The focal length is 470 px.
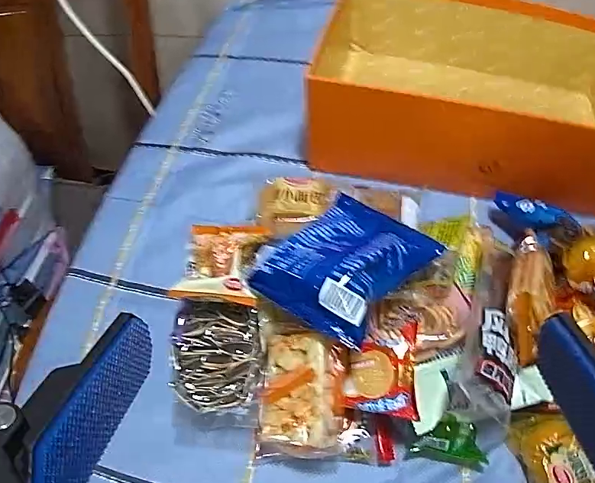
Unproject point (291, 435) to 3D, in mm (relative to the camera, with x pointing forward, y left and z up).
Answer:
(284, 6, -125)

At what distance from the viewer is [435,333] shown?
0.313m

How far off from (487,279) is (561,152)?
0.143m

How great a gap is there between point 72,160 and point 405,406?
69.9 cm

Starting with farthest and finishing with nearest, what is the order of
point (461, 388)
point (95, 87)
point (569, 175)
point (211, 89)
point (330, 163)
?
point (95, 87), point (211, 89), point (330, 163), point (569, 175), point (461, 388)

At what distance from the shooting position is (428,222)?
0.425m

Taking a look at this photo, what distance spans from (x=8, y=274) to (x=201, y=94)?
0.442 m

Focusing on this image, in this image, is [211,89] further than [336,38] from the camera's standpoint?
Yes

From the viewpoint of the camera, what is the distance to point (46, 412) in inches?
3.00

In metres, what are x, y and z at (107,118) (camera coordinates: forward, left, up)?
(0.970, 0.434, 0.264)

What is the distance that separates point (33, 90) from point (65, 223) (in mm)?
238

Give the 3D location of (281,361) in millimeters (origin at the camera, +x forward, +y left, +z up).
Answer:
(306, 11, -80)

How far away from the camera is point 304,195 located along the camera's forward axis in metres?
0.405

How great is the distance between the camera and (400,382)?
11.20 inches

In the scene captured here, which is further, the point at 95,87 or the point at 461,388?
the point at 95,87

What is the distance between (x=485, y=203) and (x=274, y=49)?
13.33 inches

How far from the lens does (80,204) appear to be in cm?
76.6

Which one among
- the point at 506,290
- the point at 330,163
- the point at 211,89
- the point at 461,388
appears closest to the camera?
the point at 461,388

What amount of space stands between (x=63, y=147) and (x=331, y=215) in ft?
1.946

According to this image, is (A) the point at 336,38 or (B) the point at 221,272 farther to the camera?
(A) the point at 336,38

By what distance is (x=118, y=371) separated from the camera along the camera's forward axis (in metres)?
0.099

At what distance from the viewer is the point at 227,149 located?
0.488 m

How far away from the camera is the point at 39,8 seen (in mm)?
555
